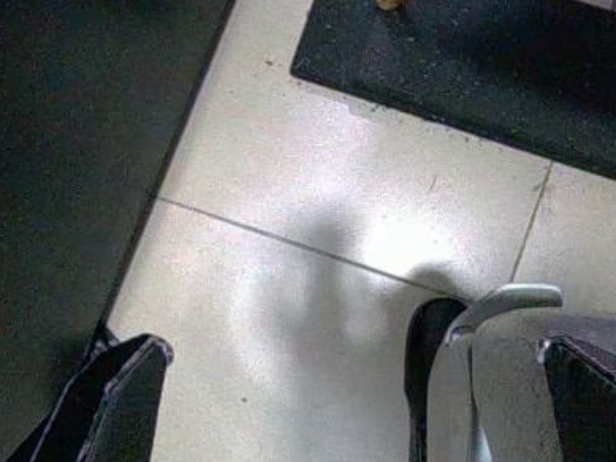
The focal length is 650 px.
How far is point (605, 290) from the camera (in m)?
0.59
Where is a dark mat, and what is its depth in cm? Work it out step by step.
Pixel: (562, 73)
Edges: (537, 154), (586, 5)
Apparent size = sqrt((586 - 537)**2 + (154 - 5)**2) = 157 px
Actual size ~ 13.6 cm
Depth = focal length * actual size / apparent size = 650 * 13.6 / 157 = 56.3 cm
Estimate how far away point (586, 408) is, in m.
0.10
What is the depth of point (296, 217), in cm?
61.6
